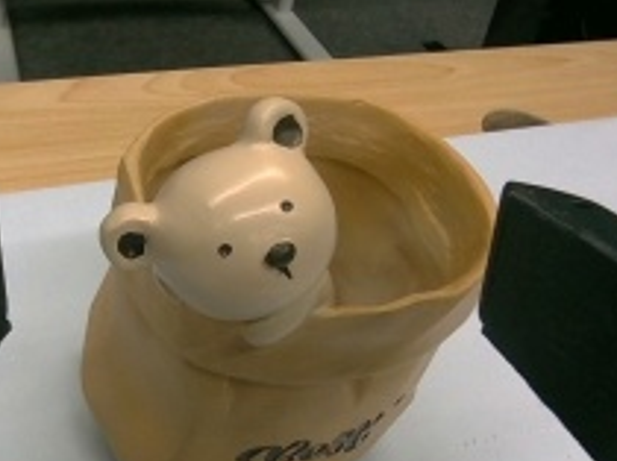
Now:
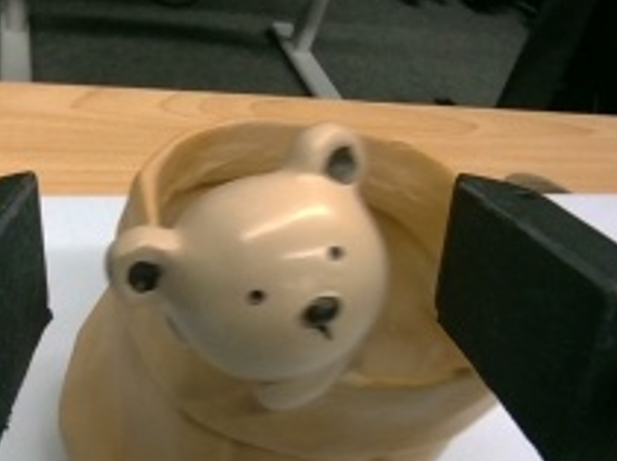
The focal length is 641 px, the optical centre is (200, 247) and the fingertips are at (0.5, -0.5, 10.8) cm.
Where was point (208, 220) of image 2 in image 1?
[180, 192]
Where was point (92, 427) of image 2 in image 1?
[111, 387]
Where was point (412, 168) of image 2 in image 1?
[372, 123]
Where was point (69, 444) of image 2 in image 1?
[94, 407]
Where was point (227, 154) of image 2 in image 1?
[201, 130]
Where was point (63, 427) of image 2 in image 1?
[87, 392]
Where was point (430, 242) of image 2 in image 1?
[395, 187]
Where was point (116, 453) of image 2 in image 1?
[134, 405]
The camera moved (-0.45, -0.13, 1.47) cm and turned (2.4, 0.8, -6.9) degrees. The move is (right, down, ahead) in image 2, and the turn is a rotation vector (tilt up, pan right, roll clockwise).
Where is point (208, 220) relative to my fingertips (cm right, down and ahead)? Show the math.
Same point in image 1: (180, 192)
Lens distortion: small
With the camera's turn undone = (180, 192) rotated by (-2.4, -0.8, 6.9) degrees = (176, 216)
Shift in x = 176 - 208 = -32 px
Pixels from centre = 176 - 200 = -24 px
Depth = (focal length × move right - pixels from centre × move ahead) / shift = (641 × (-0.45) - (-24) × 1.47) / (-32) = (-288.45 - (-35.28)) / (-32) = -253.17 / (-32) = 7.9 cm
Right of the camera = (x - centre x) × depth / focal length = (208 - 200) × 7.9 / 641 = 0.1 cm
Down from the camera = (y - centre y) × depth / focal length = (220 - 247) × 7.9 / 641 = -0.3 cm
From the fingertips = (right, down, depth) - fingertips = (0.1, -0.3, 7.9) - (0.5, -0.5, 10.8) = (-0.4, 0.2, -2.9) cm
Is that point where the fingertips would close? maybe
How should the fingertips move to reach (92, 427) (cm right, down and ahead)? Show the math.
Same point in image 1: (111, 387)
Lens distortion: small
With the camera's turn undone = (111, 387) rotated by (-2.4, -0.8, 6.9) degrees = (83, 403)
Shift in y = 403 - 427 = -24 px
Pixels from centre = 403 - 247 = 156 px
Depth = (focal length × move down - pixels from centre × move ahead) / shift = (641 × (-0.13) - 156 × 1.47) / (-24) = (-83.33 - 229.32) / (-24) = -312.65 / (-24) = 13.0 cm
Right of the camera = (x - centre x) × depth / focal length = (92 - 200) × 13.0 / 641 = -2.2 cm
Down from the camera = (y - centre y) × depth / focal length = (427 - 247) × 13.0 / 641 = 3.7 cm
From the fingertips = (right, down, depth) - fingertips = (-2.2, 3.7, 13.0) - (0.5, -0.5, 10.8) = (-2.7, 4.2, 2.2) cm
Is that point where the fingertips would close? no
